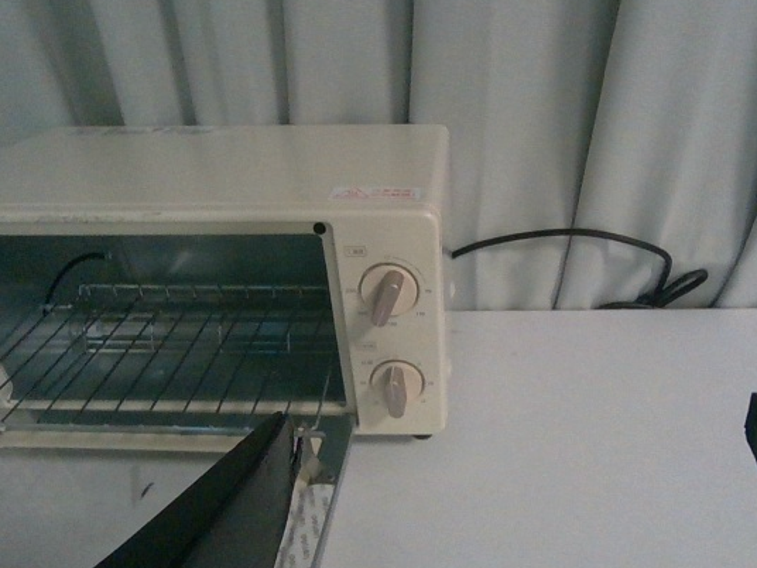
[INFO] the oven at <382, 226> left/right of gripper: Left.
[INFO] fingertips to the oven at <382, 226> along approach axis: 22.5cm.
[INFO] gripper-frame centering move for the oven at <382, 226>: Left 5.0cm, down 6.2cm.
